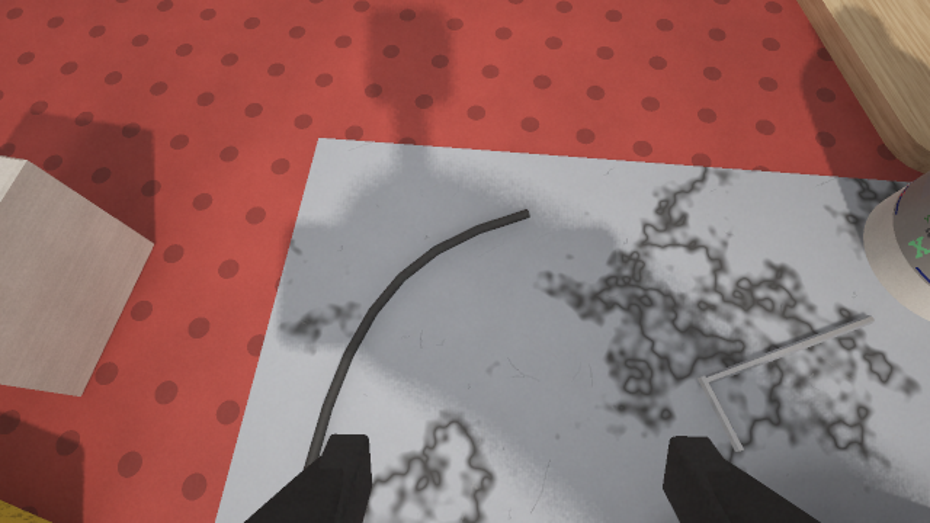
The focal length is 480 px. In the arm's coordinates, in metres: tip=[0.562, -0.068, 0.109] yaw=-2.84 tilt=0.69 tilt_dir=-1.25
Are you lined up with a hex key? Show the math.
Hex key: at (766, 359)
Going straight down, the gripper lands at: (502, 460)
Gap right in the image ≈ 0.095 m
Gap up in the image ≈ 0.034 m
Image right, in the arm's axes = (cos(yaw), sin(yaw)) = (cos(-2.84), sin(-2.84)) = (-0.955, -0.297)
Image up, in the arm's axes = (-sin(yaw), cos(yaw)) = (0.297, -0.955)
Move = gap right × image right + gap up × image up = 0.095 × (-0.955, -0.297) + 0.034 × (0.297, -0.955) = (-0.081, -0.061) m
New position = tip + move = (0.562, -0.068) + (-0.081, -0.061) = (0.481, -0.129) m
Distance to move = √((-0.081)² + (-0.061)²) = 0.101 m
Lined up (within 0.02 m)? 0.101 ≥ 0.02, so no
